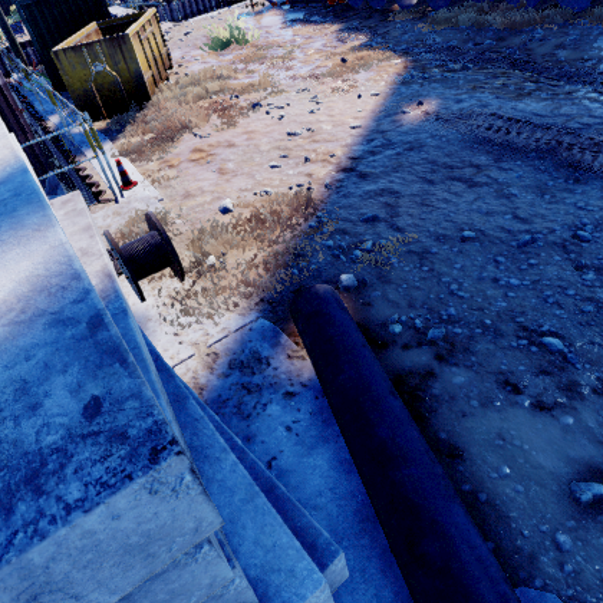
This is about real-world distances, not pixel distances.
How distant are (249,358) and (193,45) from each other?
1584 cm

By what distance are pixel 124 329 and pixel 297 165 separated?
5321 millimetres

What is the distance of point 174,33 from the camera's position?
18.8 metres

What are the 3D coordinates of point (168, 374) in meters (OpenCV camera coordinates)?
(-0.77, 0.42, 2.61)

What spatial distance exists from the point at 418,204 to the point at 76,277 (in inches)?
202

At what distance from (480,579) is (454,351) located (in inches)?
76.0

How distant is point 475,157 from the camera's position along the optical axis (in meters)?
6.53

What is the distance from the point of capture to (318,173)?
22.6 feet

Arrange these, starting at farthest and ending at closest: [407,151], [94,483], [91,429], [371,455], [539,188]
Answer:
[407,151], [539,188], [371,455], [91,429], [94,483]

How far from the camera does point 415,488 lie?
2646 millimetres

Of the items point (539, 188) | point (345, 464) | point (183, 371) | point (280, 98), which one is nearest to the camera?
point (345, 464)

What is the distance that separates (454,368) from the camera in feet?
12.4

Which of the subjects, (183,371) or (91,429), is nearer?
(91,429)

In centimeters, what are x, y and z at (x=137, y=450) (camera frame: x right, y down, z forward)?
(-30, 27, 82)

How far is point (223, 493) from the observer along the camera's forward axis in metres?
2.02

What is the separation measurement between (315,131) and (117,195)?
142 inches

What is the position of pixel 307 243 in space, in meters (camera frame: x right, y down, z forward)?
(0.06, -0.67, 5.34)

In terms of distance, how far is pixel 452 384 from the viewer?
368 centimetres

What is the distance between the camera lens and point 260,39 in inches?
596

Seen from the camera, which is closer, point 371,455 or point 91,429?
point 91,429

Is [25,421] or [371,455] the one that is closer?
[25,421]

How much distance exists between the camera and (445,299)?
445cm

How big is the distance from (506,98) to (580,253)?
4.22 metres
